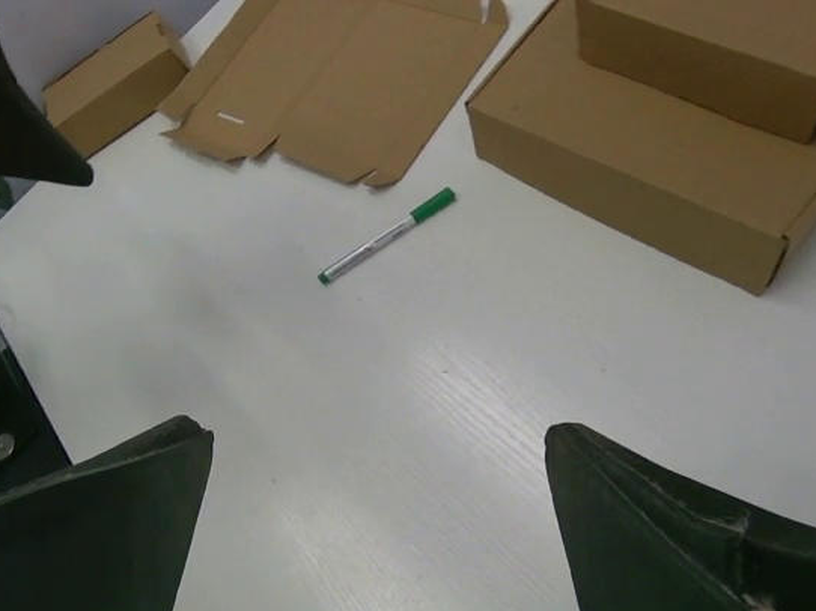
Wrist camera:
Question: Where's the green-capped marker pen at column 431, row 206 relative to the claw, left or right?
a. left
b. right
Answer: b

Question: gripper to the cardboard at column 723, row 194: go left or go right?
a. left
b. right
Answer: b

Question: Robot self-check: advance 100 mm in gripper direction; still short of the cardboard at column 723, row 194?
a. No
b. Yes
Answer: b

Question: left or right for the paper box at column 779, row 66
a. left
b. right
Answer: b

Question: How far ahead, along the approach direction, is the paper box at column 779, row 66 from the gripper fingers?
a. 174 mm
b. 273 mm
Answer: b

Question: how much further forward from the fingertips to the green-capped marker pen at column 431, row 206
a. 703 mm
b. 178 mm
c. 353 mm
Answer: c

